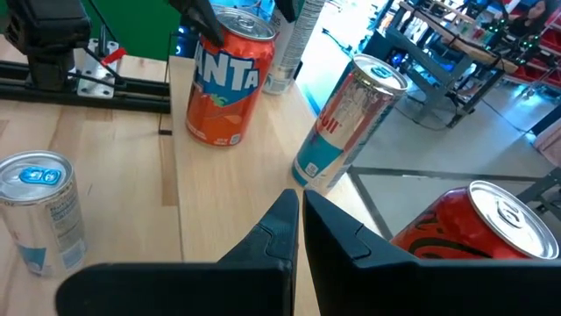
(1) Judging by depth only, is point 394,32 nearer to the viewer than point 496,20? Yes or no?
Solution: no
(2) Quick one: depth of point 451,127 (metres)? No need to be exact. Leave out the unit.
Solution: 3.3
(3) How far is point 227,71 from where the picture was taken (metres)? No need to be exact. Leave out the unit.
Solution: 0.2
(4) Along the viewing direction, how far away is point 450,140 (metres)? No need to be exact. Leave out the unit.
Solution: 3.0
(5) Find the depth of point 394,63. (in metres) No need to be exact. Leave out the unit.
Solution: 3.3
